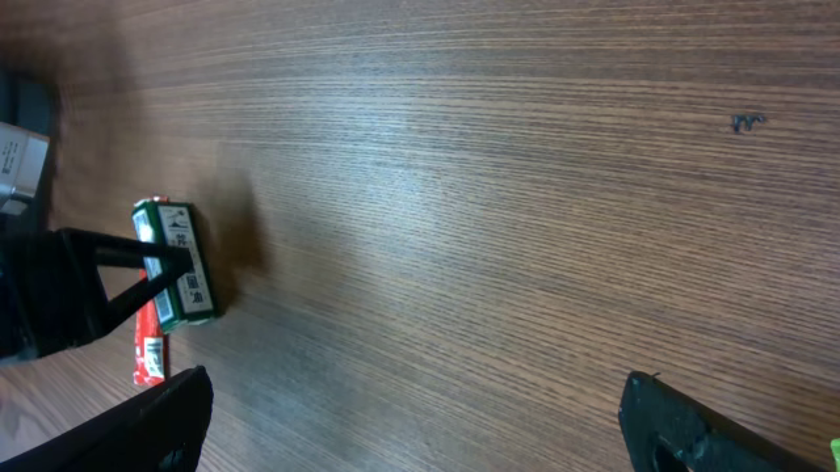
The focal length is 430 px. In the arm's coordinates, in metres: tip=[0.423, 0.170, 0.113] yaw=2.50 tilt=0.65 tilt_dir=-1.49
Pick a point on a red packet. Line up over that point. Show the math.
Red packet: pixel (150, 340)
Spot straight below the gripper: (532, 318)
Gap right in the picture ≈ -0.304 m
Gap up in the picture ≈ -0.041 m
Picture right, in the arm's axes = (cos(yaw), sin(yaw)) = (cos(2.50), sin(2.50)) = (-0.801, 0.598)
Picture up, in the arm's axes = (-sin(yaw), cos(yaw)) = (-0.598, -0.801)
Move = gap right · picture right + gap up · picture up = -0.304 · (-0.801, 0.598) + (-0.041) · (-0.598, -0.801) = (0.268, -0.149) m
New position = tip + move = (0.423, 0.170) + (0.268, -0.149) = (0.691, 0.021) m
Distance to move = √(0.268² + (-0.149)²) = 0.307 m
Already lined up (within 0.02 m)? 0.307 ≥ 0.02, so no
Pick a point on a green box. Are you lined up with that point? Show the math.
Green box: pixel (164, 224)
Spot straight below the gripper: (532, 318)
Gap right in the picture ≈ -0.261 m
Gap up in the picture ≈ 0.051 m
Picture right, in the arm's axes = (cos(yaw), sin(yaw)) = (cos(2.50), sin(2.50)) = (-0.801, 0.598)
Picture up, in the arm's axes = (-sin(yaw), cos(yaw)) = (-0.598, -0.801)
Move = gap right · picture right + gap up · picture up = -0.261 · (-0.801, 0.598) + 0.051 · (-0.598, -0.801) = (0.179, -0.197) m
New position = tip + move = (0.423, 0.170) + (0.179, -0.197) = (0.602, -0.027) m
Distance to move = √(0.179² + (-0.197)²) = 0.266 m
Lined up (within 0.02 m)? 0.266 ≥ 0.02, so no
